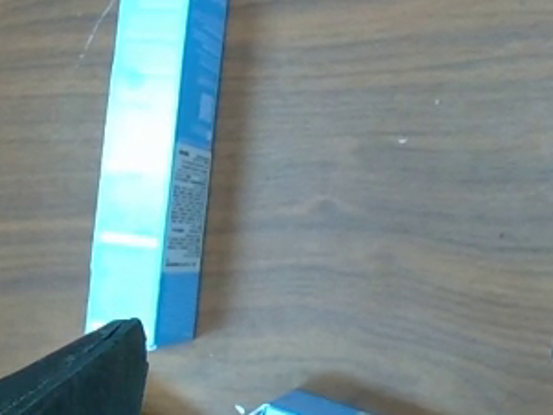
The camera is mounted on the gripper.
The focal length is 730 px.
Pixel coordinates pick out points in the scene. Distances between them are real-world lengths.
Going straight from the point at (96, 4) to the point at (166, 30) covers 7.5 cm.
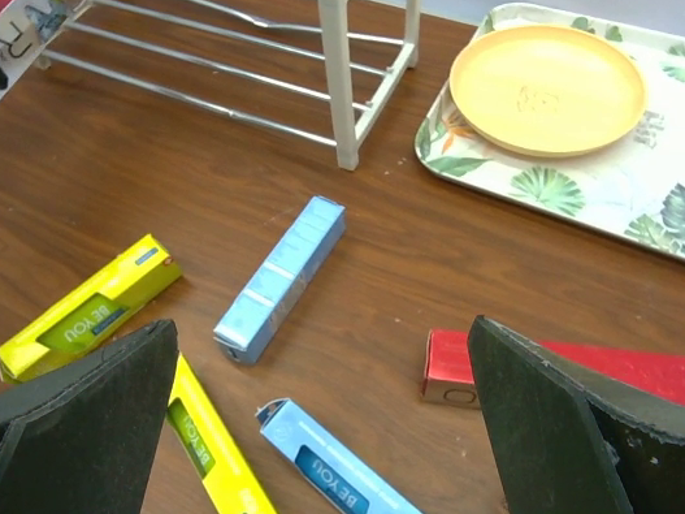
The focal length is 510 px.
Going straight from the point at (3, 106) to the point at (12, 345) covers 37.3 cm.
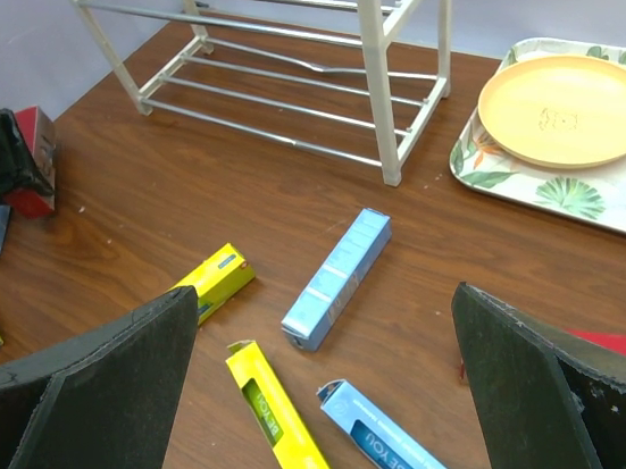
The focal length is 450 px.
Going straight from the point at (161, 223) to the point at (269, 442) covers 32.6 cm.
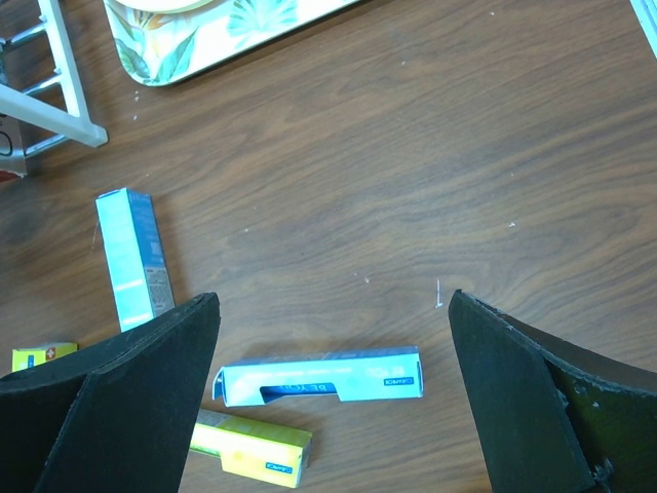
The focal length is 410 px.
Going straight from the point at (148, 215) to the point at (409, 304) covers 25.4 cm.
